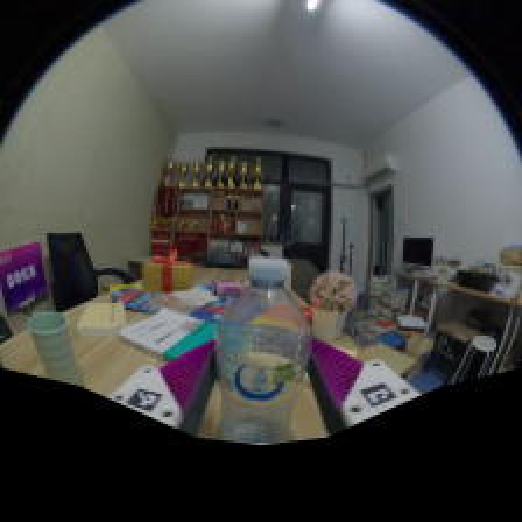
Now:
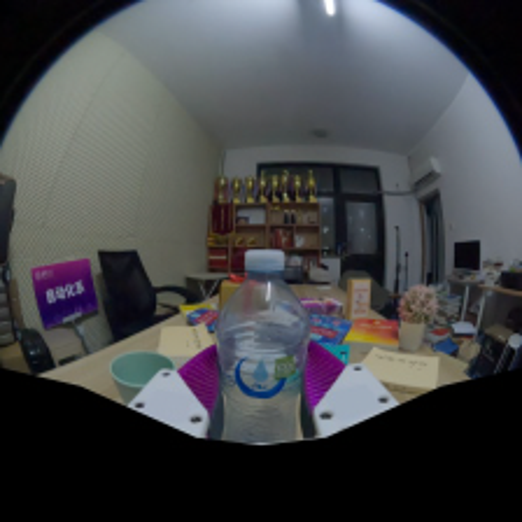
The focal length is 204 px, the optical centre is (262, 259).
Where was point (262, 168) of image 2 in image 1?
[211, 154]
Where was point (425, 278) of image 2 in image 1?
[371, 270]
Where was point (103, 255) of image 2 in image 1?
[52, 238]
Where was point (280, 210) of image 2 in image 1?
[225, 196]
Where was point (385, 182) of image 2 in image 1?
[336, 175]
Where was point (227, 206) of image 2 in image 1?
[172, 189]
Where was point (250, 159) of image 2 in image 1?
[200, 144]
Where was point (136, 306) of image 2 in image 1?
[79, 289]
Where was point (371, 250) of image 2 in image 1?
[318, 240]
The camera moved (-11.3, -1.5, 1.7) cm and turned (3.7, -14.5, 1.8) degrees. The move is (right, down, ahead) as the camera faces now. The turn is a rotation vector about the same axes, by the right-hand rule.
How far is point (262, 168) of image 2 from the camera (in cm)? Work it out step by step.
Match in image 1: (211, 154)
Lens distortion: too large to triangulate
Depth by eye ≈ 345.9 cm
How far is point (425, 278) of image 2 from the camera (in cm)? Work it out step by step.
Match in image 1: (371, 270)
Lens distortion: too large to triangulate
Depth by eye ≈ 298.1 cm
